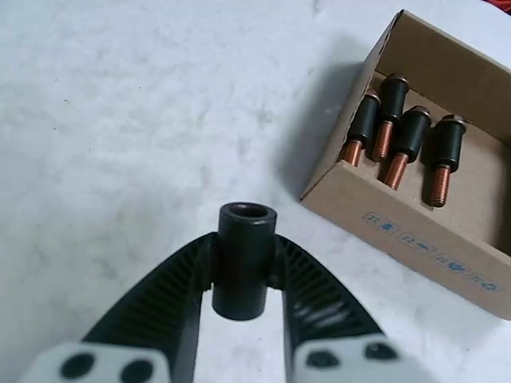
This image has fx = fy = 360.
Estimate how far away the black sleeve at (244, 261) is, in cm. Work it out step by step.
Physical span ≈ 2.0 cm
Endpoints: (217, 259), (274, 264)
Apparent span = √((274 − 217)² + (264 − 259)²) = 57 px
Depth = focal length × physical span / apparent span = 360 × 2.0 / 57 = 12.6 cm
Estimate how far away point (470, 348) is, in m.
0.204
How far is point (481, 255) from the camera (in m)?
0.175
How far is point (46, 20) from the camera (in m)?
0.256
